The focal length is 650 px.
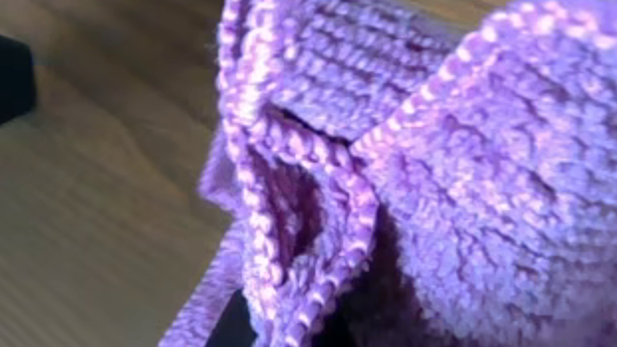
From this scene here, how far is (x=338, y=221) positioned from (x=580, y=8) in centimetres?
4.9

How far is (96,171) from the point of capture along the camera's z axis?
197 mm

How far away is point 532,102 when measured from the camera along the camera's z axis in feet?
0.333

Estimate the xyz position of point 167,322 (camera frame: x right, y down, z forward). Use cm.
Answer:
(-3.8, 4.0, 17.8)

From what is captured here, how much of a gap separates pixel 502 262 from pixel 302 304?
0.037 m

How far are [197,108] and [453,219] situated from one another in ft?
0.345

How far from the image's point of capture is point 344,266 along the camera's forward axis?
94 millimetres

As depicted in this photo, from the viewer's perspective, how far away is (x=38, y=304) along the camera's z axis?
0.193 m

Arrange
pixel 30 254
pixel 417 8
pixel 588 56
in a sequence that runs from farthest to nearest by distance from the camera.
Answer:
1. pixel 30 254
2. pixel 417 8
3. pixel 588 56

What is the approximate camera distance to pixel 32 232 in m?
0.200

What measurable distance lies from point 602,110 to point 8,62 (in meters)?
0.112

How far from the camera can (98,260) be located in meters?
0.190

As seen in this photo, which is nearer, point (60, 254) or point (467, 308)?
point (467, 308)

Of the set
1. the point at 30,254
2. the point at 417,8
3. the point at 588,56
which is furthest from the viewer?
the point at 30,254

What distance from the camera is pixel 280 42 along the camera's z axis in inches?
4.21

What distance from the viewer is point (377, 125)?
106 mm

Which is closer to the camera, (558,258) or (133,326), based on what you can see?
(558,258)

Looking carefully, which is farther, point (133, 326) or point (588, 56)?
point (133, 326)

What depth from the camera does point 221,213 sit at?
18.0cm

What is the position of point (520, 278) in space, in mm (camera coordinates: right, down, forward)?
(33, 16, 105)

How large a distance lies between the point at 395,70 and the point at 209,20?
104 millimetres

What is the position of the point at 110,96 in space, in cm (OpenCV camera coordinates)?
(-6.4, -2.5, 20.2)
